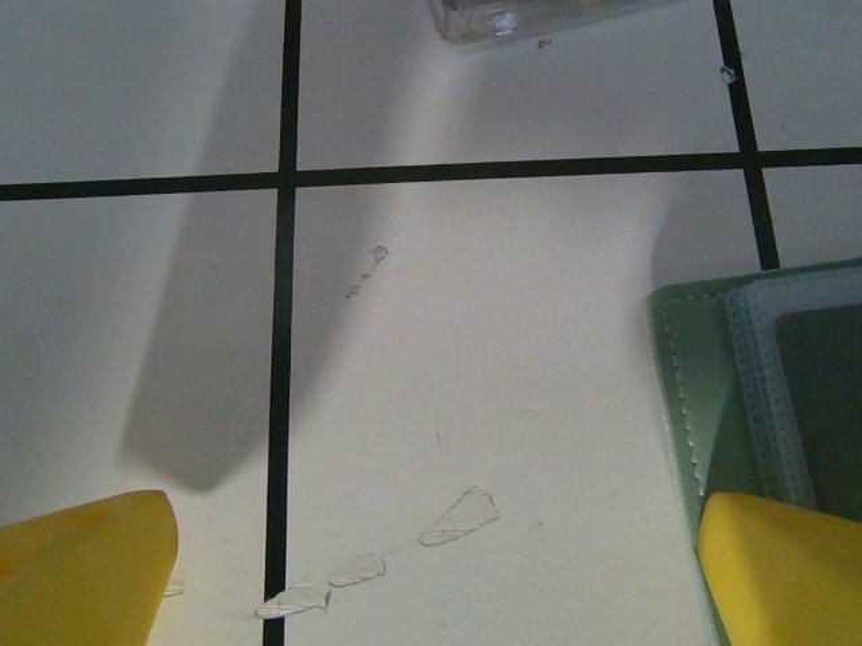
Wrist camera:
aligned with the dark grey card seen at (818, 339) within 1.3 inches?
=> No
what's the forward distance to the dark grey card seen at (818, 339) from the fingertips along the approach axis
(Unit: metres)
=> 0.016 metres
